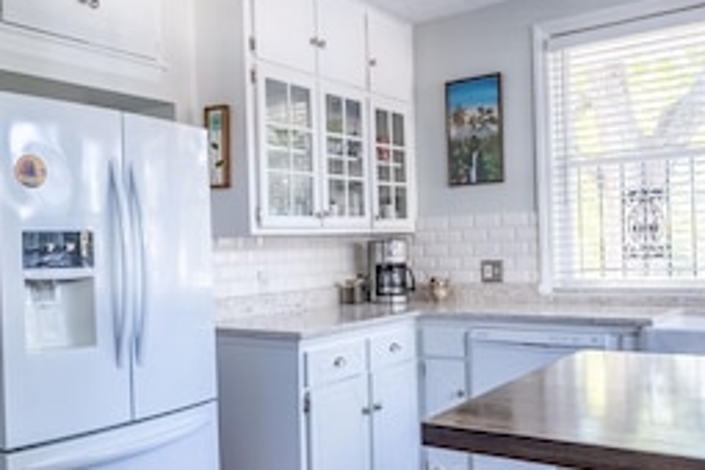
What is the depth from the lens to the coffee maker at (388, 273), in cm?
402.3
